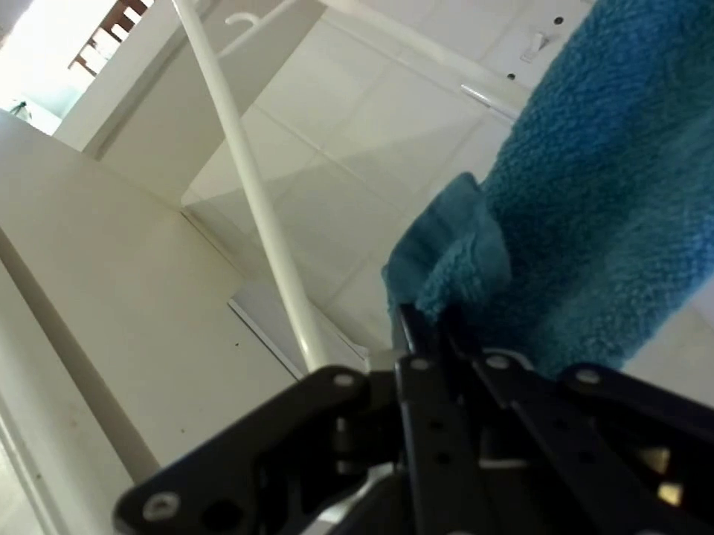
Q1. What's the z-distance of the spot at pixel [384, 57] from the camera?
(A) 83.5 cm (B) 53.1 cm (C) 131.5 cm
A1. B

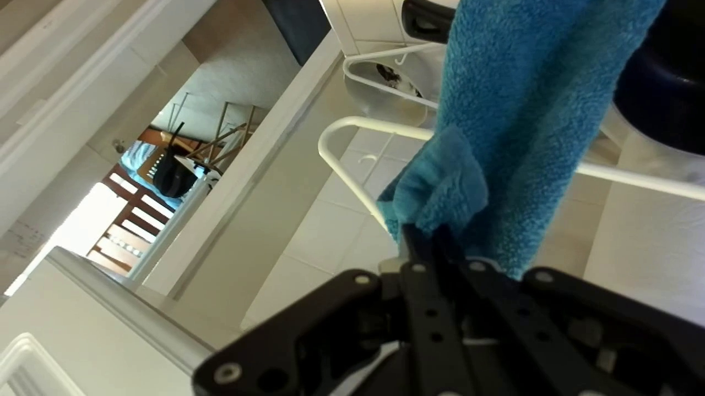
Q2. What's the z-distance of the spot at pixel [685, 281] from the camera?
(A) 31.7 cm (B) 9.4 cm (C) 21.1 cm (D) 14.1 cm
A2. A

